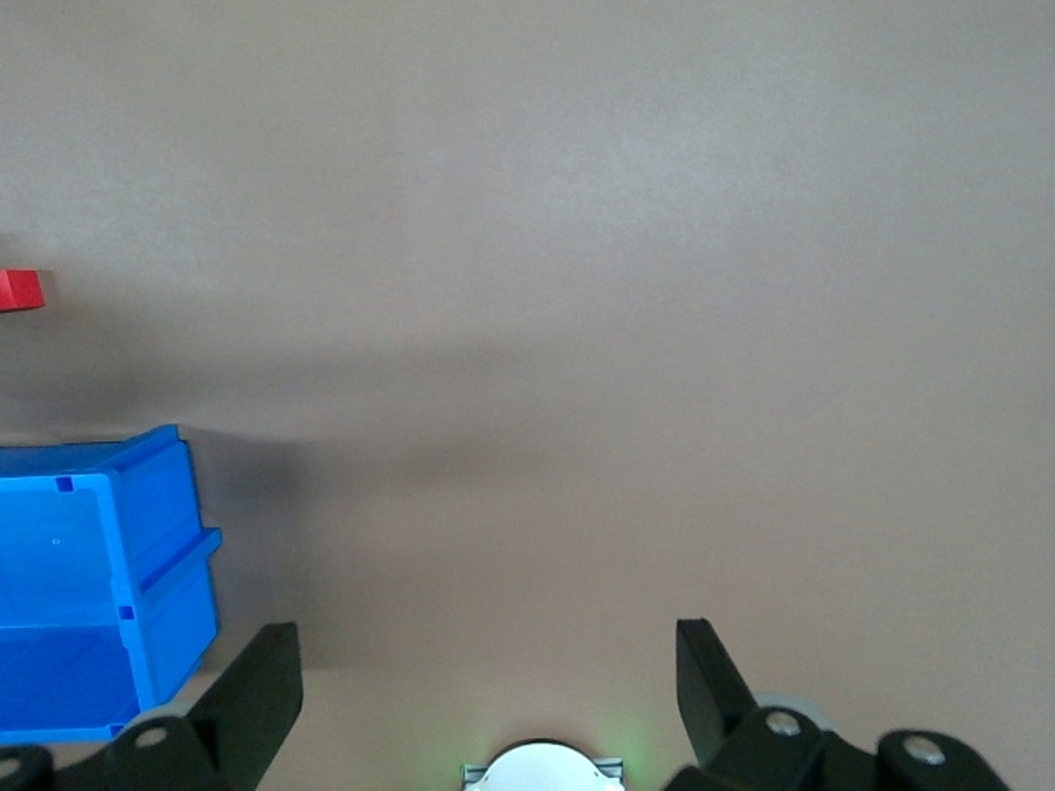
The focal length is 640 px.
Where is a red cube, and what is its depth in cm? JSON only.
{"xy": [22, 289], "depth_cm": 60.6}
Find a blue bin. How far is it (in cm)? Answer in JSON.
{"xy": [159, 567], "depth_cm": 58.8}
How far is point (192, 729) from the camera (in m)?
0.108
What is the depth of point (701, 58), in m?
0.557
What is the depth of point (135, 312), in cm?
63.0
